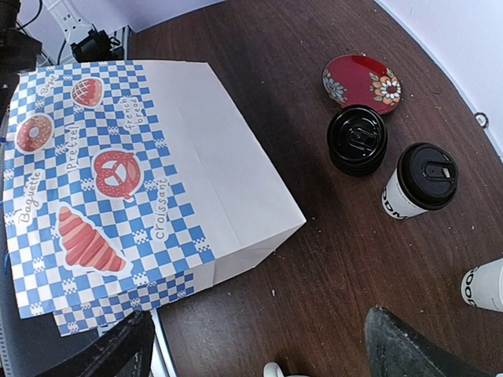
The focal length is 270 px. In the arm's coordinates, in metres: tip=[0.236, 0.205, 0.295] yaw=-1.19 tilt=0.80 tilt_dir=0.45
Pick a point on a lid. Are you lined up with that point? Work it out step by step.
Lid: pixel (428, 169)
Going straight down, the gripper lands at: (275, 300)
Offset right in the picture: about 0.196 m
Offset up in the picture: about 0.136 m
Picture right, in the arm's axes = (cos(yaw), sin(yaw)) = (cos(-1.19), sin(-1.19)) = (0.372, -0.928)
Picture up, in the arm's axes = (-sin(yaw), cos(yaw)) = (0.928, 0.372)
Move = offset right * picture right + offset up * picture up = 0.196 * (0.372, -0.928) + 0.136 * (0.928, 0.372) = (0.199, -0.131) m
Target = tip + move = (0.236, 0.205) + (0.199, -0.131) = (0.435, 0.074) m
Distance to move = sqrt(0.199^2 + (-0.131)^2) = 0.238 m
Lined up (within 0.02 m)? 0.238 >= 0.02, so no
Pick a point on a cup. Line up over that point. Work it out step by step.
Cup: pixel (421, 186)
Going straight down, the gripper lands at: (275, 300)
Offset right in the picture: about 0.178 m
Offset up in the picture: about 0.114 m
Picture right, in the arm's axes = (cos(yaw), sin(yaw)) = (cos(-1.19), sin(-1.19)) = (0.372, -0.928)
Picture up, in the arm's axes = (-sin(yaw), cos(yaw)) = (0.928, 0.372)
Move = offset right * picture right + offset up * picture up = 0.178 * (0.372, -0.928) + 0.114 * (0.928, 0.372) = (0.172, -0.123) m
Target = tip + move = (0.236, 0.205) + (0.172, -0.123) = (0.408, 0.082) m
Distance to move = sqrt(0.172^2 + (-0.123)^2) = 0.211 m
Lined up before the move (within 0.02 m)? 0.211 >= 0.02, so no
